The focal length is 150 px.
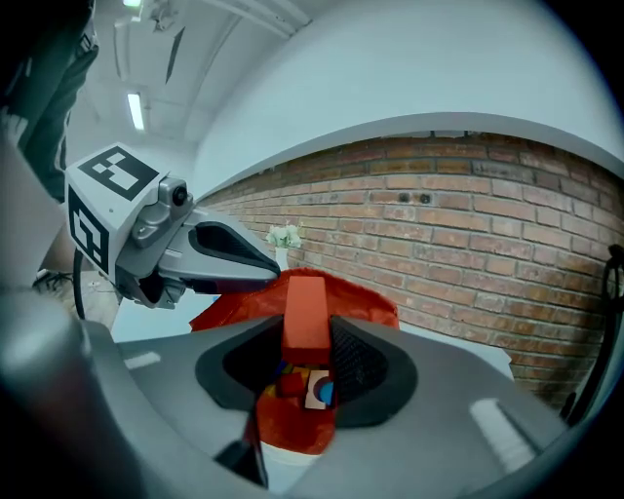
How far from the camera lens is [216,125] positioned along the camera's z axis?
1.583 m

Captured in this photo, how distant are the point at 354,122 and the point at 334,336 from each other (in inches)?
22.93

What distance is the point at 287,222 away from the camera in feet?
2.752

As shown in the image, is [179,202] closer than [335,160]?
Yes

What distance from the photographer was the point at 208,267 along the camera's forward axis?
0.324 feet

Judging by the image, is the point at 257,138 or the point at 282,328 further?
the point at 257,138

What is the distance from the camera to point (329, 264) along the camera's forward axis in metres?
0.663

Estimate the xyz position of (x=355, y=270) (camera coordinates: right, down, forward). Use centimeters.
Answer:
(18.5, 9.4, 58.1)

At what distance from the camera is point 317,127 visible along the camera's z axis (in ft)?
1.627

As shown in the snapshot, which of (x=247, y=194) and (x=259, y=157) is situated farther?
(x=247, y=194)

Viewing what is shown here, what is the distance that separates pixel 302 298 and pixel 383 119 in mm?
536

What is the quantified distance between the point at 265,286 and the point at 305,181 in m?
0.712

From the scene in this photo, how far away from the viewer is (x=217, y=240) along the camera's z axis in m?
0.133

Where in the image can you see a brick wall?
(468, 254)

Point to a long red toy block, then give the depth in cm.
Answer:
(304, 303), 10.2 cm

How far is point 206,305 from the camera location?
0.464m

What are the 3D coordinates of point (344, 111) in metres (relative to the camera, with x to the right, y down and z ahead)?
(0.125, -0.483, 0.412)

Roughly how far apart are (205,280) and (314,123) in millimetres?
674

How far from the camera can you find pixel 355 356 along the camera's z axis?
0.067 meters
